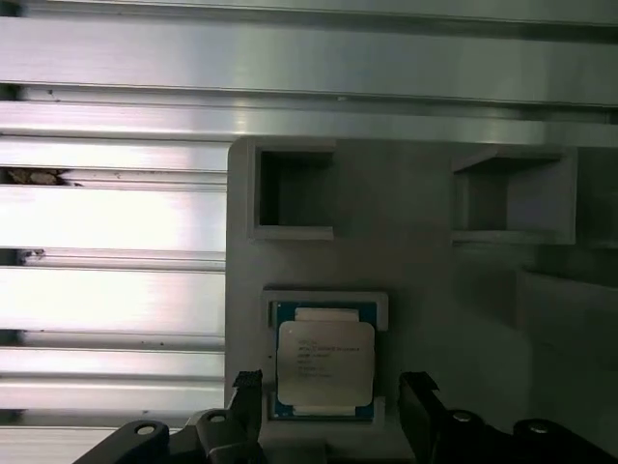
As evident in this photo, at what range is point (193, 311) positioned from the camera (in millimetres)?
188

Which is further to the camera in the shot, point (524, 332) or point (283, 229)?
point (524, 332)

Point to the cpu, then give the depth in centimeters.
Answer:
(325, 362), 16.9 centimeters

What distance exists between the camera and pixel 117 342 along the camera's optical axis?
189 millimetres

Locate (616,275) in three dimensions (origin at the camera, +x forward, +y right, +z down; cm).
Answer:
(18.6, 15.2, 1.9)

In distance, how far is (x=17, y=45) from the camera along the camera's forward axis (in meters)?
0.181

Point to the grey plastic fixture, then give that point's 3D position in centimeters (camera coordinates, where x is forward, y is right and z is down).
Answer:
[425, 251], at (18.3, 5.6, 0.7)

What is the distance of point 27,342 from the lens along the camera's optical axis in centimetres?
18.9

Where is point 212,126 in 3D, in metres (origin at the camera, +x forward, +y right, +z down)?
(0.185, -0.047, -0.054)

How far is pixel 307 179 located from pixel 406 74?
7.1 centimetres

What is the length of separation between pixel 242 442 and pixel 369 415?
0.324ft

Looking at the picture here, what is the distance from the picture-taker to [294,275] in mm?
182

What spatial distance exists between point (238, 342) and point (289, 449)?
0.056 meters

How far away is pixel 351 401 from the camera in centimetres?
17.1

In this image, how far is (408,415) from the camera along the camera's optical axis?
0.421 ft

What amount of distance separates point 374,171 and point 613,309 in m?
0.106

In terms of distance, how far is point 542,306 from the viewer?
6.67 inches
